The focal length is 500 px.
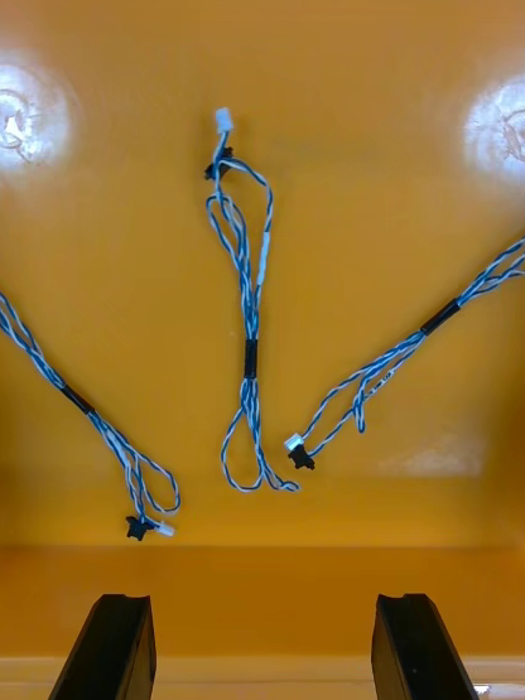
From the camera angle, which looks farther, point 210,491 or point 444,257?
point 210,491

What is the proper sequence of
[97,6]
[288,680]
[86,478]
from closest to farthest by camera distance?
[97,6] → [288,680] → [86,478]

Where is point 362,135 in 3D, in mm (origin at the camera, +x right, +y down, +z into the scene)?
(41, -87, 204)

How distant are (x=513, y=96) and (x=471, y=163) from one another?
0.094 feet

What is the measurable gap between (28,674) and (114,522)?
7.5cm

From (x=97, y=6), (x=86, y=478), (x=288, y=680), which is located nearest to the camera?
(x=97, y=6)

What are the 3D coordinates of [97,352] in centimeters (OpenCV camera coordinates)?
(-7.6, 0.1, 23.1)

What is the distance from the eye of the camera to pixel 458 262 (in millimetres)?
222

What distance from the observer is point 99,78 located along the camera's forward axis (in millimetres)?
195

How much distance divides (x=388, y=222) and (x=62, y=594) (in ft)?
0.772

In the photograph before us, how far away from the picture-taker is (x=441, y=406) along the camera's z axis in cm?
24.5

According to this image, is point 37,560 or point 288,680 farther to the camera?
point 37,560

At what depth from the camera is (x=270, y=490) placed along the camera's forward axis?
10.18 inches

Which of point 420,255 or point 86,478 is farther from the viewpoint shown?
point 86,478

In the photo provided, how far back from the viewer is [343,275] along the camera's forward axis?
22.2 centimetres

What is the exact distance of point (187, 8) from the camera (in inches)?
7.43

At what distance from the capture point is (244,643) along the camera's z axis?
0.721ft

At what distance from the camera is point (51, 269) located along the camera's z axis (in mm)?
218

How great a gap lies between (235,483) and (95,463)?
0.072 metres

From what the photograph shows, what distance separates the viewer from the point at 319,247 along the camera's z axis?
21.8cm

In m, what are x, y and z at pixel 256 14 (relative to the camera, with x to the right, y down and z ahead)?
(-0.002, -0.126, 0.190)

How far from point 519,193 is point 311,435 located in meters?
0.144

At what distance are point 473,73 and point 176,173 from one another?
0.409 feet
